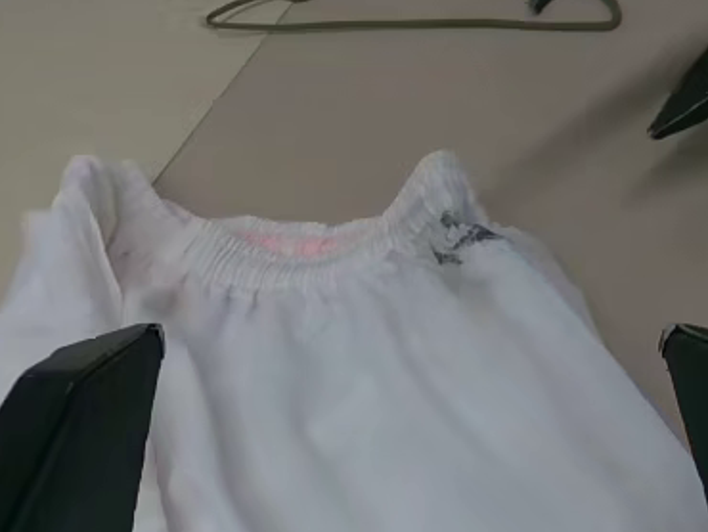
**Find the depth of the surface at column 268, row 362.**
10.9 in

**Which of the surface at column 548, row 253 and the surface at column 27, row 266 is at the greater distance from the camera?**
the surface at column 27, row 266

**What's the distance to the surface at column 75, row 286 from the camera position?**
11.8 in

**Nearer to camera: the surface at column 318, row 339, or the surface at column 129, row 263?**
the surface at column 318, row 339

